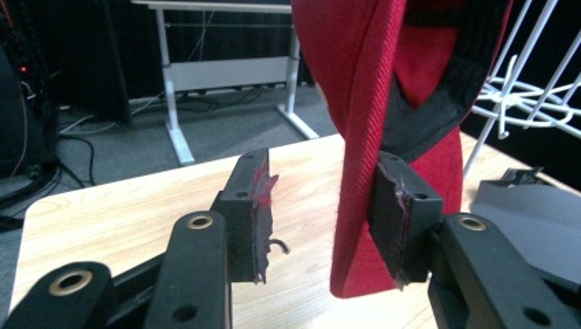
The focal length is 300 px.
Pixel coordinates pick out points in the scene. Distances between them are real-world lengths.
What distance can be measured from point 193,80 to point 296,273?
1522mm

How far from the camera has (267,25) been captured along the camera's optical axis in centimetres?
188.4

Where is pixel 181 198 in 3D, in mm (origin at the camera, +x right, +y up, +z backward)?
(-152, -46, -415)

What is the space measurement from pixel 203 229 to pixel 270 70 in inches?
71.80

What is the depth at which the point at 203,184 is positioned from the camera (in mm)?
444

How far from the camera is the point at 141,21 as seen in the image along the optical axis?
67.60 inches

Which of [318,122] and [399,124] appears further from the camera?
[318,122]

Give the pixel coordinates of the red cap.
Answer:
(382,108)

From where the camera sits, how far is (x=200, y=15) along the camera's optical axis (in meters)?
1.676

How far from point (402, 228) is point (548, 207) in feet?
1.460

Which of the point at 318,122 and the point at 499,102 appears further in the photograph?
the point at 318,122

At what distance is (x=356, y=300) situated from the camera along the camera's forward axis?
313mm

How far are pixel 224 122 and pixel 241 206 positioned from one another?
1875 mm

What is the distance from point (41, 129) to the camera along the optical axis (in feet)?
4.283

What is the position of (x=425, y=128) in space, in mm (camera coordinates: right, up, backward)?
(65, 18, -144)

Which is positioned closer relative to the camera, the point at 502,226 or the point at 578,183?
the point at 502,226

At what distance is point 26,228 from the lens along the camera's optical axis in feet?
1.135

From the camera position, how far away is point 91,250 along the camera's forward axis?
0.331 meters
